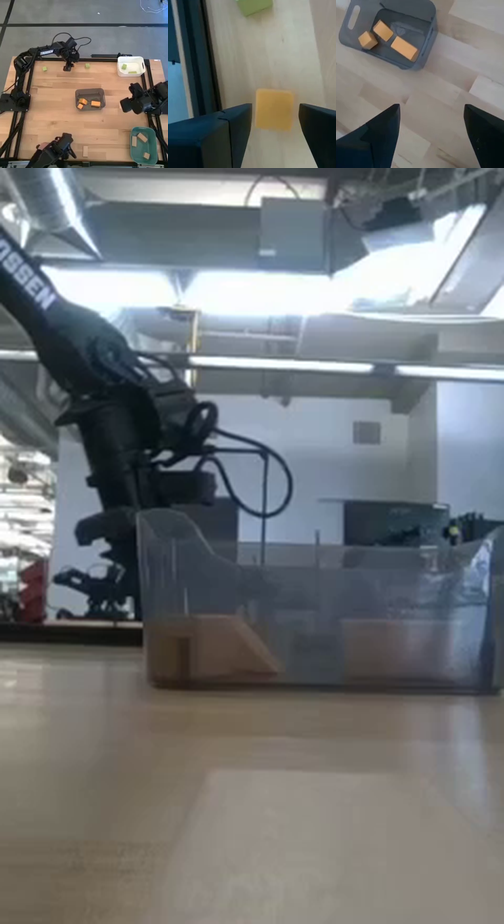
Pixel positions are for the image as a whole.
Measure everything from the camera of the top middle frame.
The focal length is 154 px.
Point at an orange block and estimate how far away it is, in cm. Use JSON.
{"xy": [274, 109], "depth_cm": 12.7}
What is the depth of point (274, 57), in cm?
15.5
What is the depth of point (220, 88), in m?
0.165
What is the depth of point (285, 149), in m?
0.152
